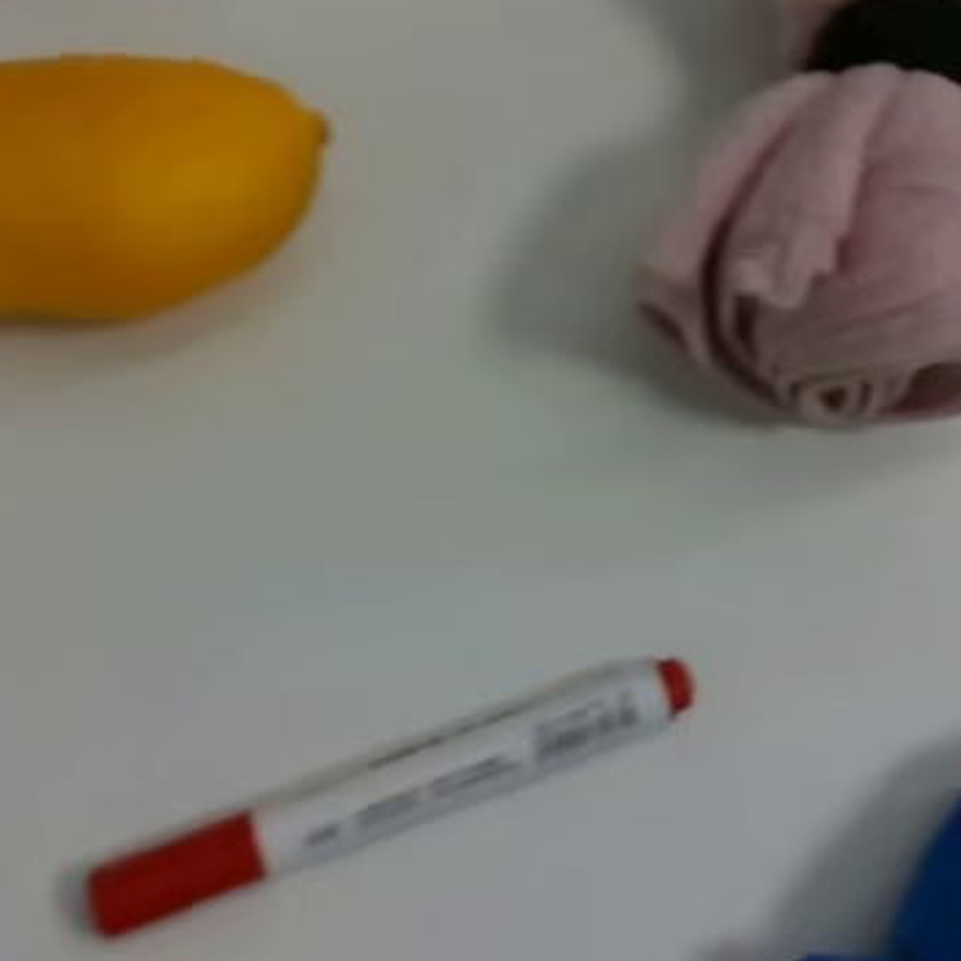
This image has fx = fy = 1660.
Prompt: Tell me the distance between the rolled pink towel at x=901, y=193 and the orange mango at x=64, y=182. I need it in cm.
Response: 17.8 cm.

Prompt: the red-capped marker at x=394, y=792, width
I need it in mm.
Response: 17 mm.

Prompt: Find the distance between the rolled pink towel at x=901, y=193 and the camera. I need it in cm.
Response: 35.2 cm.

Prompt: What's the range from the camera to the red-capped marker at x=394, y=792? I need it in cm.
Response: 34.7 cm.

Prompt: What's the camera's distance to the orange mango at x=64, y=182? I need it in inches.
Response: 14.0 in.

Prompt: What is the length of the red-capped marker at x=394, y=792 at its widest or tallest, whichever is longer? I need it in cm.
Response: 13.3 cm.

